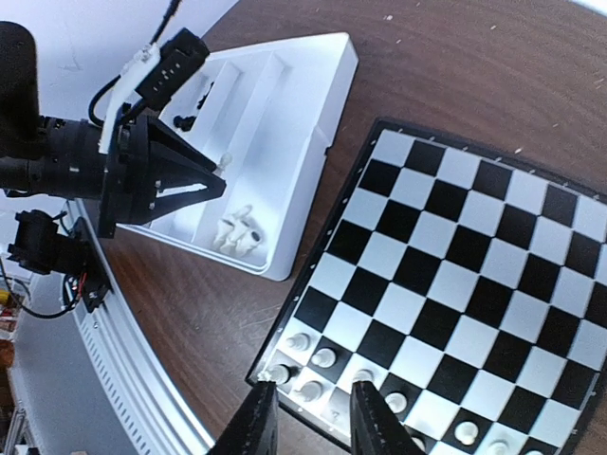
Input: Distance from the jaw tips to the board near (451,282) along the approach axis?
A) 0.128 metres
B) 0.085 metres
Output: A
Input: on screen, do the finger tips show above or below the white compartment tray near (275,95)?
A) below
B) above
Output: A
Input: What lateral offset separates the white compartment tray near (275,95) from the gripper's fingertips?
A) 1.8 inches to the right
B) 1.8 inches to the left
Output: B
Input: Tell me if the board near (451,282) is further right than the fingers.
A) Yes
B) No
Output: A
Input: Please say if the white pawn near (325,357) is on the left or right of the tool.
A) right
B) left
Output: A
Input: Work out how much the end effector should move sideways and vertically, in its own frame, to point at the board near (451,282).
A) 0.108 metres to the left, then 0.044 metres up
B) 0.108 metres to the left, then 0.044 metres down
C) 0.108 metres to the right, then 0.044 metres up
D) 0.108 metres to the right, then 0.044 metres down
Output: D
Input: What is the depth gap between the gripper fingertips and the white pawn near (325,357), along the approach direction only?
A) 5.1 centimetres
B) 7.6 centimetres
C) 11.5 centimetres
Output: C
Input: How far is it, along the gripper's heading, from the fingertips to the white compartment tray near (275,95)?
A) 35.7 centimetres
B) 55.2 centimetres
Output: A
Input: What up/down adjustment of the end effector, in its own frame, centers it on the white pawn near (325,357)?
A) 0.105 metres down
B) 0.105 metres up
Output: A
